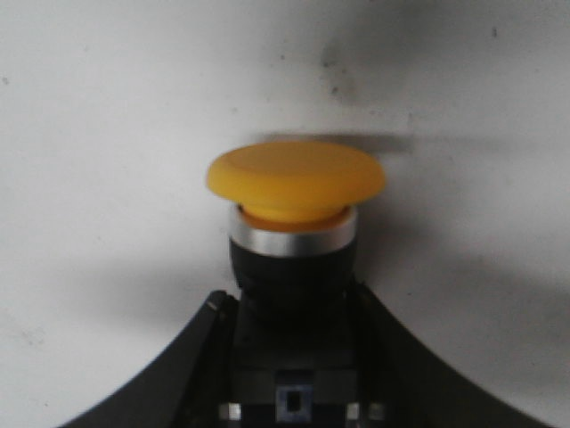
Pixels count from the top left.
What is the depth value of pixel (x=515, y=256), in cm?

12.3 cm.

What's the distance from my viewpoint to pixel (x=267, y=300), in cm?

9.3 cm.

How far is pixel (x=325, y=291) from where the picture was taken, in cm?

9.3 cm.

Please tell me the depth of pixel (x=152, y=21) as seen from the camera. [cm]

11.5 cm.

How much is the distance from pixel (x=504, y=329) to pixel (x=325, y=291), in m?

0.070 m.

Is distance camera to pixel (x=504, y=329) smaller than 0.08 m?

No.

